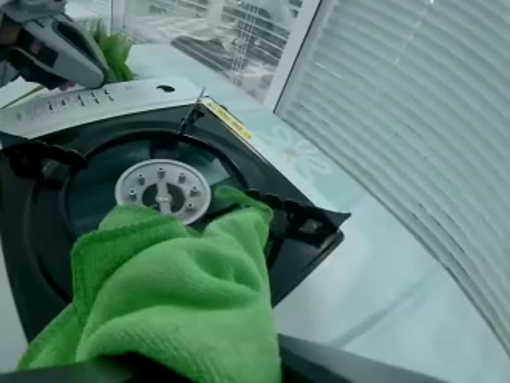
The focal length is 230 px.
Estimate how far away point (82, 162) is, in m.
0.153
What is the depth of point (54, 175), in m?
0.143
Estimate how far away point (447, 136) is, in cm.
28.4
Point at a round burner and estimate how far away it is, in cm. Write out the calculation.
Position in the image: (163, 189)
Opposite edges: (120, 174), (211, 201)
Size in the image = √((211 − 120)² + (201 − 174)²) = 95 px
True size ≈ 7.0 cm
Distance = focal length × true size / size in the image = 230 × 7.0 / 95 = 16.9 cm
